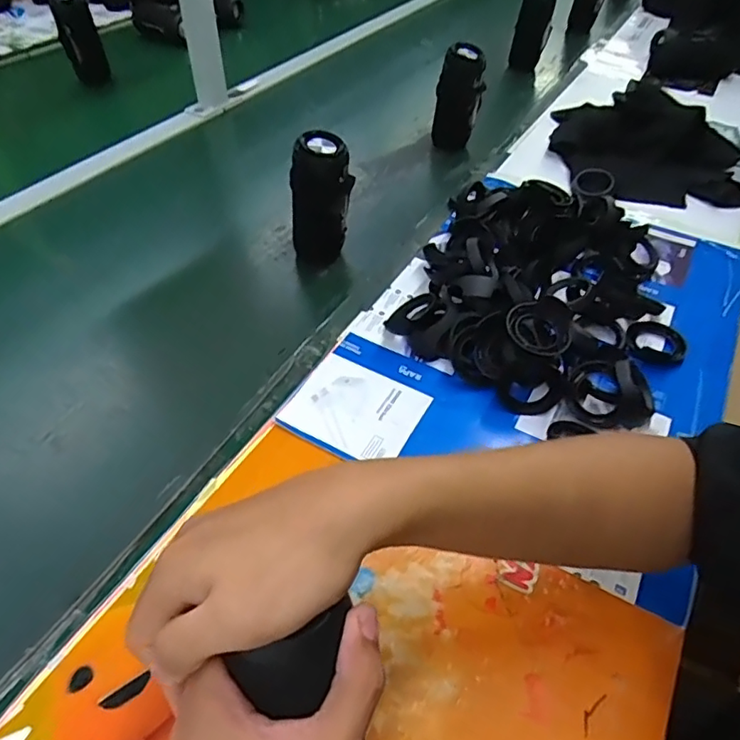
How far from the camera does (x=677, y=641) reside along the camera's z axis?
0.40 meters

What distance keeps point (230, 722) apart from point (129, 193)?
94.5 cm

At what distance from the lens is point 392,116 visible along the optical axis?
1.12 meters

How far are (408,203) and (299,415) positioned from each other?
1.590 feet

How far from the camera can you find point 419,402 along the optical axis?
0.55 meters

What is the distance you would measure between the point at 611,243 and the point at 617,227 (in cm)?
4.2

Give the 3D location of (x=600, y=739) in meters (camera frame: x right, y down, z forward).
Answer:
(0.148, 0.238, 0.361)

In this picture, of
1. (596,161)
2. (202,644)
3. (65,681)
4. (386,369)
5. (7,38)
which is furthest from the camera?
(7,38)

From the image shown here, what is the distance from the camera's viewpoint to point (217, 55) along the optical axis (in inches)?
39.91

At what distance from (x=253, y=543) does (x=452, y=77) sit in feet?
2.78

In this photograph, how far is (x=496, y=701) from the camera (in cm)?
37.5

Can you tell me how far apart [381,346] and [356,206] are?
0.33 meters

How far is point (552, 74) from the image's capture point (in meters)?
1.27

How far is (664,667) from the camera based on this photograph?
1.274ft

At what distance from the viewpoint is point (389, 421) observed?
533 millimetres

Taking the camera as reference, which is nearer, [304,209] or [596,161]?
[304,209]

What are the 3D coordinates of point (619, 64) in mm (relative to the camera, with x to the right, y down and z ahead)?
(583, -714, 1306)

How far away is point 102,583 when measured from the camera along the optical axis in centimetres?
42.3

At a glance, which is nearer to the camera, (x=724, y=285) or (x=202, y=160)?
(x=724, y=285)

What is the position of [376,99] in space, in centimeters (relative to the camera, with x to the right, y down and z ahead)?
(1.2, -54.5, 112.5)

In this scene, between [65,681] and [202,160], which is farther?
[202,160]

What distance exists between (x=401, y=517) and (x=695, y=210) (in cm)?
76.8

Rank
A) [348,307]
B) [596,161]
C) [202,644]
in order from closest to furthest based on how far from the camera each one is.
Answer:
[202,644], [348,307], [596,161]
